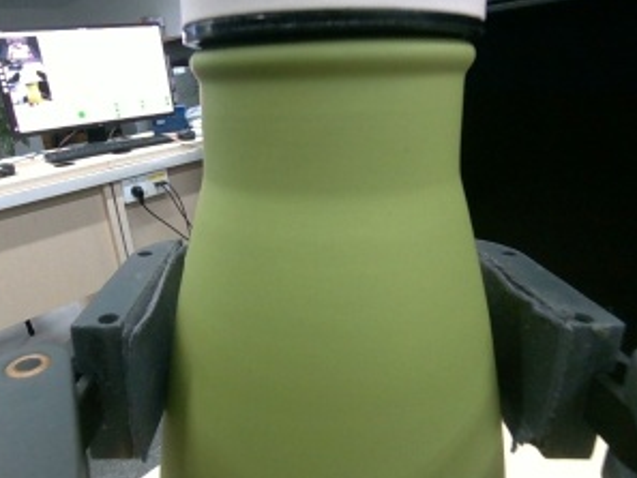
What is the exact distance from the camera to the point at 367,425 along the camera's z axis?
0.068 metres

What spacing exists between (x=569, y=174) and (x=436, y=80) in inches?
42.61

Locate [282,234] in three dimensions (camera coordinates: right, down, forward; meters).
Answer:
(-0.005, -0.001, 0.066)

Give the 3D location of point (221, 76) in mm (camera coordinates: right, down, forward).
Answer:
(-14, -23, 64)

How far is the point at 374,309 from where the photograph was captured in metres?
0.067

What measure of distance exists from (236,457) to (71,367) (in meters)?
0.029

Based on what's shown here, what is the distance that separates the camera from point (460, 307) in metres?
0.074

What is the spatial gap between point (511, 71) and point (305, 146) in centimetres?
111.8

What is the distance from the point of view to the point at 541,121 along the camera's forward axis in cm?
102.3

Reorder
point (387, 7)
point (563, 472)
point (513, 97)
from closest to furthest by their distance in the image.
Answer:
point (387, 7), point (563, 472), point (513, 97)

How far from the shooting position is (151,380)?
78 mm

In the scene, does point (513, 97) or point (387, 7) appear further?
point (513, 97)

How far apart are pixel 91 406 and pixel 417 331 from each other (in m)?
0.051

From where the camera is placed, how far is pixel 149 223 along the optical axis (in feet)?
5.174

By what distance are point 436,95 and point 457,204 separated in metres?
0.018

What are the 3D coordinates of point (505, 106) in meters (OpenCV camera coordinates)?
(0.413, -0.297, 1.067)

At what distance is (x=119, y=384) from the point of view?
0.070 meters

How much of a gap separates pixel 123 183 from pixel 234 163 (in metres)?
1.549

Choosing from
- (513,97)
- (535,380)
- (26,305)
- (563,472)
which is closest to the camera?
(535,380)

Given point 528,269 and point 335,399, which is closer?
point 335,399

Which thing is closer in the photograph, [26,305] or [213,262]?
[213,262]

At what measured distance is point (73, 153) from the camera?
1542 millimetres

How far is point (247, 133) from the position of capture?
0.065 m
